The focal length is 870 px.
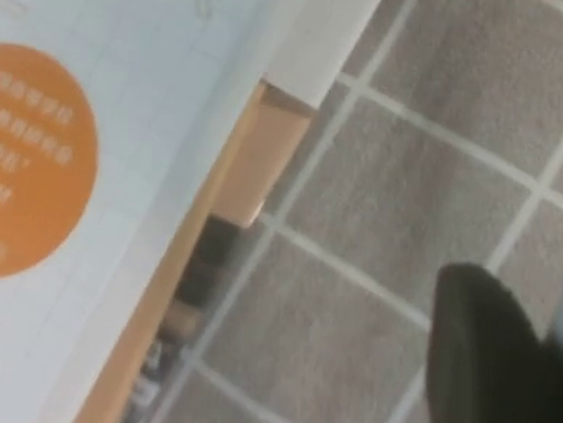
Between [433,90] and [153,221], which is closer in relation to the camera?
[153,221]

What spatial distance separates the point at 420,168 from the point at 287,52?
0.141 feet

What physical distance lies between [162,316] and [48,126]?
58 mm

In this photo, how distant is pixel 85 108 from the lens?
18.3 centimetres

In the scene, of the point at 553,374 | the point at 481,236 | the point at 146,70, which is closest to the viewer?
the point at 553,374

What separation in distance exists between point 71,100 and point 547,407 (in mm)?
130

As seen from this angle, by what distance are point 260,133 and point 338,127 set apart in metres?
0.019

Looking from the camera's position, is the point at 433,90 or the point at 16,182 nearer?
the point at 16,182

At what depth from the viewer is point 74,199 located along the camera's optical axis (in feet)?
0.596

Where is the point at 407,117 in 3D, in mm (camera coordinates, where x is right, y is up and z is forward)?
(30, 23, 211)

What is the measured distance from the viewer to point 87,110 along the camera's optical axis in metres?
0.183

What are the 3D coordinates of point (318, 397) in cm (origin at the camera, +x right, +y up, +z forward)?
(0.9, -4.4, 21.0)

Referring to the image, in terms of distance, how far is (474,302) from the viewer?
0.105 m

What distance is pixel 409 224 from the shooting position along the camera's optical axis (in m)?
0.209

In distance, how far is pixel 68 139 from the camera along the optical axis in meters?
0.183

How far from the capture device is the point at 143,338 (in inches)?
8.41

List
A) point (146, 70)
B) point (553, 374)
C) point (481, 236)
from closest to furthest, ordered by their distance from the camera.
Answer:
1. point (553, 374)
2. point (146, 70)
3. point (481, 236)

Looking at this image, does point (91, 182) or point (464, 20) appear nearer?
point (91, 182)

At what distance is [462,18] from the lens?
21.0 centimetres

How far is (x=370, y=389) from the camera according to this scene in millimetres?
208

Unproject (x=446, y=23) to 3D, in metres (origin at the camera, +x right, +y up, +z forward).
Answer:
(0.039, 0.045, 0.211)

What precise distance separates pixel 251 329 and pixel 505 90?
82 mm
